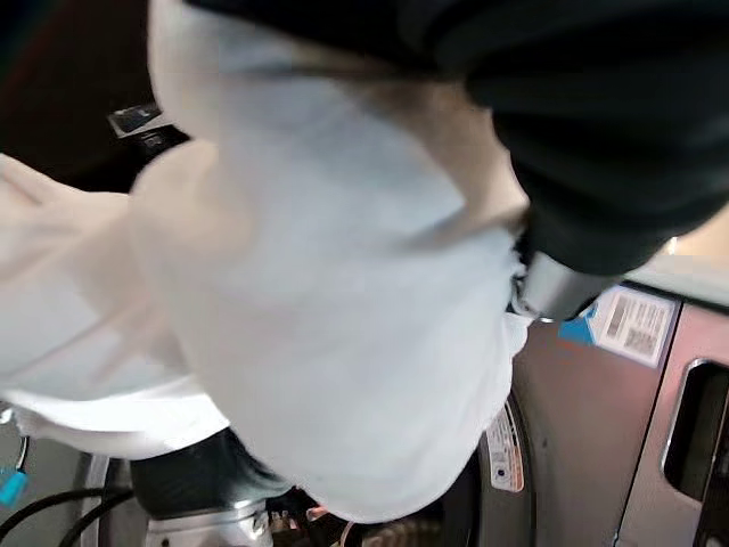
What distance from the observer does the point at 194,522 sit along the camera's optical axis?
19.5cm

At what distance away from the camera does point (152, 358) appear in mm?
121

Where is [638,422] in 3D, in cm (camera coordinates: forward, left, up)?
(29.3, -21.6, -10.7)

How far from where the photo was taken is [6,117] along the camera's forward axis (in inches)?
7.96

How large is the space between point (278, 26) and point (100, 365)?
0.394 ft

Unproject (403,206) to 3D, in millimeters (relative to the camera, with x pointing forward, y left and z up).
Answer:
(79, -7, 19)

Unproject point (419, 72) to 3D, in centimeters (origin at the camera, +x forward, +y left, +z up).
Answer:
(7.0, -0.9, 4.2)

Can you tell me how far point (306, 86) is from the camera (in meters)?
0.068

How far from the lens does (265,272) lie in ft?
0.262

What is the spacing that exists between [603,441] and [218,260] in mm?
336

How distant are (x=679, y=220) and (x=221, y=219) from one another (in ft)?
0.279

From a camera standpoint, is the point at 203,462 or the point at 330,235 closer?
the point at 330,235

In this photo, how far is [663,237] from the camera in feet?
0.198

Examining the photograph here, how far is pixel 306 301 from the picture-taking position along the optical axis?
83 mm

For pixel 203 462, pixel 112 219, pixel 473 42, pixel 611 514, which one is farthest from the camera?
pixel 611 514

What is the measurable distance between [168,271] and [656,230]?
101mm

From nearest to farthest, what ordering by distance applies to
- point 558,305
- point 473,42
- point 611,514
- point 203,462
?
point 473,42, point 558,305, point 203,462, point 611,514

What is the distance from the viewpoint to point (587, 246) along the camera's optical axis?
0.225 ft

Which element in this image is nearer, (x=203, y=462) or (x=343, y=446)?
(x=343, y=446)

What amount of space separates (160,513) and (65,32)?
267 millimetres

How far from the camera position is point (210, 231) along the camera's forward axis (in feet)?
0.267

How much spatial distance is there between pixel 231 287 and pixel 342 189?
0.112 feet
